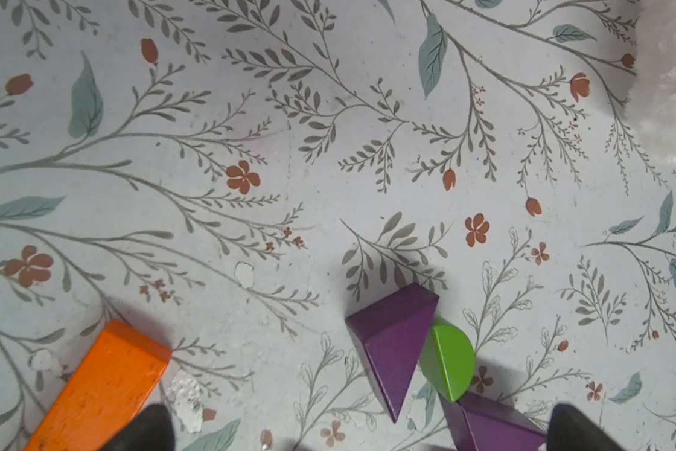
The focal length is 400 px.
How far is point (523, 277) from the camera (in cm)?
22.8
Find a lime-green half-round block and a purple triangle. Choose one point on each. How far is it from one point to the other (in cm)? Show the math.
Lime-green half-round block: at (448, 353), depth ≈ 19.0 cm
Purple triangle: at (388, 328), depth ≈ 18.2 cm
Difference in the image plane ≈ 3.2 cm
Depth difference = 19.0 - 18.2 = 0.8 cm
Straight-line distance = √(difference in the image plane² + depth difference²) = √(3.2² + 0.8²) = 3.3 cm
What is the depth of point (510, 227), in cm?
22.6
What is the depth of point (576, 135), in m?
0.243
